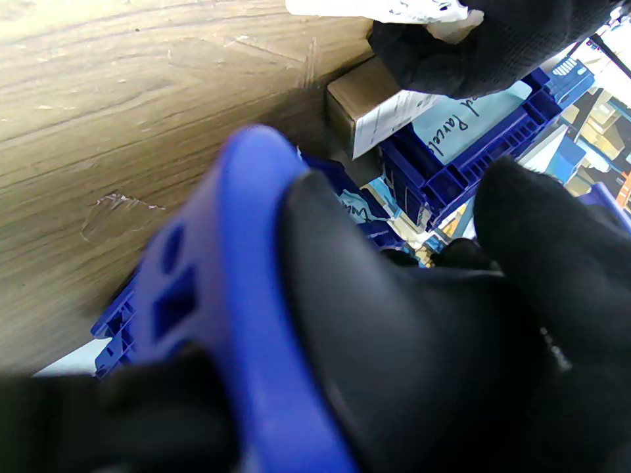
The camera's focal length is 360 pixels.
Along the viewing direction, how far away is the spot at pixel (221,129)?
28.8 centimeters from the camera.
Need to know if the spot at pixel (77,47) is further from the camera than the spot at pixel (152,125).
No.
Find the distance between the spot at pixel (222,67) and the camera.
It's 23.7 centimeters away.
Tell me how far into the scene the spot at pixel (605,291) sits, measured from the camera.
5.6 centimeters from the camera.
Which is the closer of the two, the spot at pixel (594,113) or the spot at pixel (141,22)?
The spot at pixel (141,22) is closer to the camera.
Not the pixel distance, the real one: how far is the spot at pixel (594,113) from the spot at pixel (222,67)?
Roughly 121.5 centimeters.
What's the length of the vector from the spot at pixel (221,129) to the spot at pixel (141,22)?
About 10.7 centimeters.
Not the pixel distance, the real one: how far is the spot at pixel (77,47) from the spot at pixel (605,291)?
Looks like 22.1 centimeters.
